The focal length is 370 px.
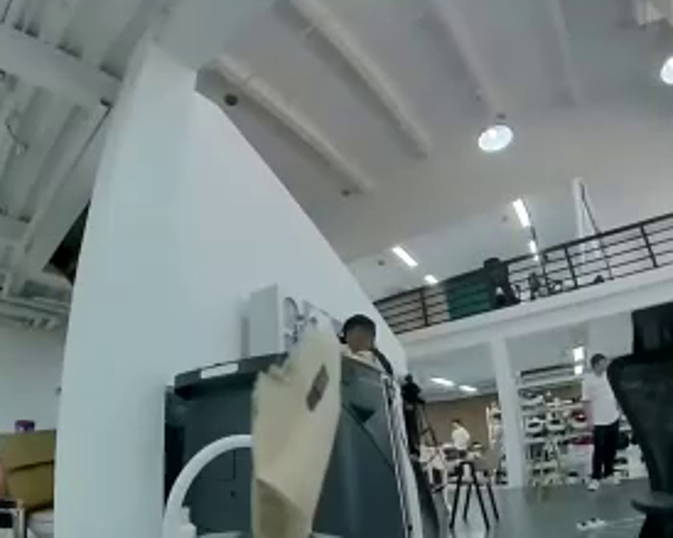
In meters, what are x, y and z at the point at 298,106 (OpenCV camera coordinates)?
(-0.543, -2.534, 5.754)

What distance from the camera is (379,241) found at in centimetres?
686.7

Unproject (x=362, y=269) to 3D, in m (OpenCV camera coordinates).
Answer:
(0.525, -0.009, 7.652)

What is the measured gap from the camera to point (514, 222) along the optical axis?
21.130ft

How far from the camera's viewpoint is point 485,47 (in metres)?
4.885

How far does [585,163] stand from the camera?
531.8 cm

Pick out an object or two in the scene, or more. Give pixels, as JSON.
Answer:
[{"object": "toothbrush", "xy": [293, 445]}]

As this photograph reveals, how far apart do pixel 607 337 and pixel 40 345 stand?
7.603m

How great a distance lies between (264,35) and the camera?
185.69 inches

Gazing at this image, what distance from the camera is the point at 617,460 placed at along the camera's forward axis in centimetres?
398.5

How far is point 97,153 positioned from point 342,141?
506.8 centimetres

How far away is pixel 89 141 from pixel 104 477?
170.6cm

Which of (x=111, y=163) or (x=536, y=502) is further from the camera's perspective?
(x=536, y=502)

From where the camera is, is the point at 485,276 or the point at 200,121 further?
the point at 485,276

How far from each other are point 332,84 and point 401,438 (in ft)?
18.181

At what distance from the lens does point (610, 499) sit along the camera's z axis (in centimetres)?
293.2

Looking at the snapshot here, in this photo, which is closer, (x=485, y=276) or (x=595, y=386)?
(x=595, y=386)

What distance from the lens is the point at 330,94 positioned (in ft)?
18.491
